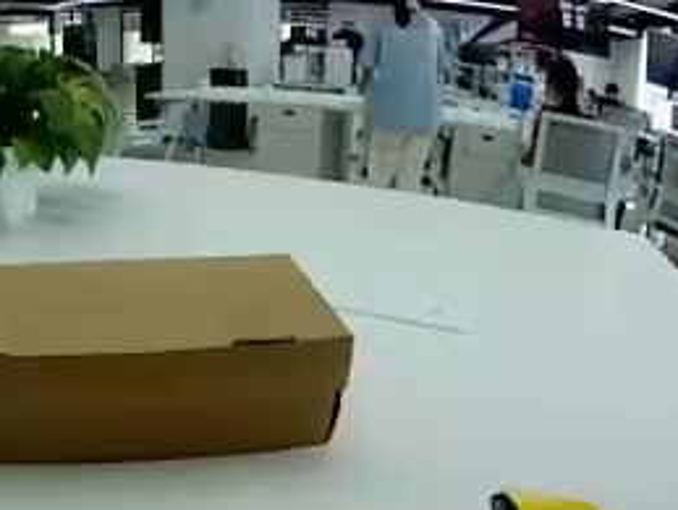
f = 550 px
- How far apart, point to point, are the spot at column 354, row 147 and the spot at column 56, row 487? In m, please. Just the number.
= 3.514
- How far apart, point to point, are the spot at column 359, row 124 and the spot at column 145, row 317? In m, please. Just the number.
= 3.418
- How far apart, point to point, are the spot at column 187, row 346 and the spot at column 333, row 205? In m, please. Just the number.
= 0.706
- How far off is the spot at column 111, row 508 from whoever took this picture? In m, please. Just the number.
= 0.290
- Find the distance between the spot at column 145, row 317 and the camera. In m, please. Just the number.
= 0.338
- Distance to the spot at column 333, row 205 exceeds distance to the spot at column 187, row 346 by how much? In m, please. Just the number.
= 0.687
